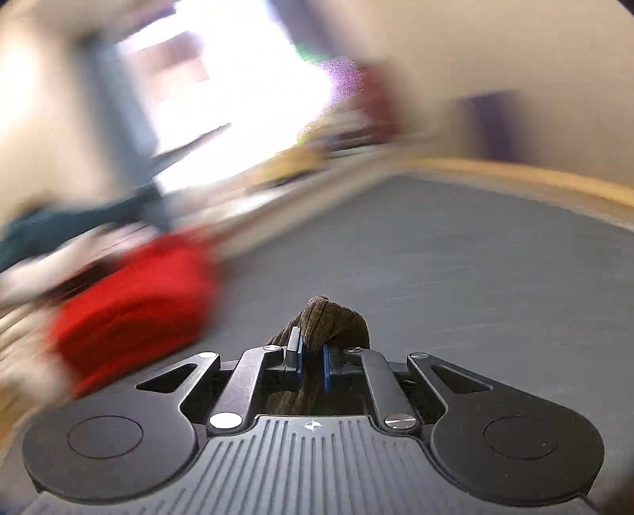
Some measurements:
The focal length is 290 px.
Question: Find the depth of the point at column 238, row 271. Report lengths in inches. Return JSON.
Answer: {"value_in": 41.5}

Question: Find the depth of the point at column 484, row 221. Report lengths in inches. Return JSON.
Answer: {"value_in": 22.9}

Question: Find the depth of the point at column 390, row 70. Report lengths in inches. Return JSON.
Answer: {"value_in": 46.1}

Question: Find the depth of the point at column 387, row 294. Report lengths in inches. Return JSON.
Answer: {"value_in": 21.2}

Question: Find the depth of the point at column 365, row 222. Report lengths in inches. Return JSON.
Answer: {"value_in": 36.1}

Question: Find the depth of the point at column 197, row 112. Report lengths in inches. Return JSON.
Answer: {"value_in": 63.6}

